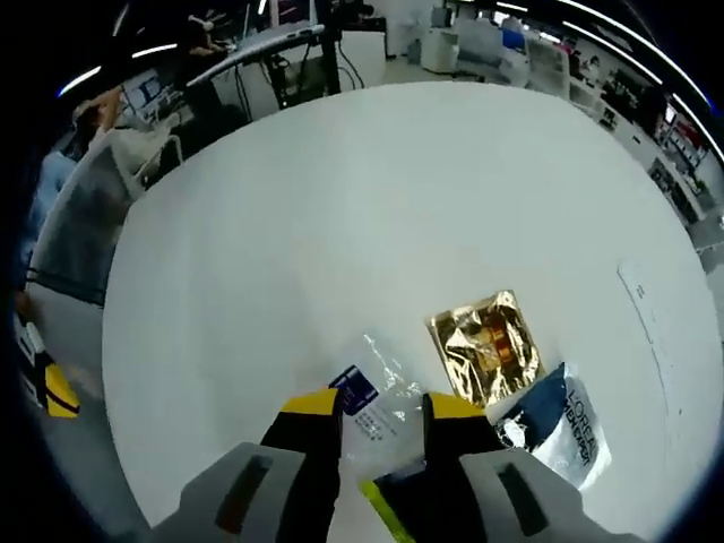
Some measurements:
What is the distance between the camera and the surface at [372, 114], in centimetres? 25.7
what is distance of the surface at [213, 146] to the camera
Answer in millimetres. 262
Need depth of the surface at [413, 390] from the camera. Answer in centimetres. 12.5
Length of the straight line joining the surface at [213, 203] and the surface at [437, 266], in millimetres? 230
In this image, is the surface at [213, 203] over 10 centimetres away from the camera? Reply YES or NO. YES
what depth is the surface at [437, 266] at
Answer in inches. 6.2
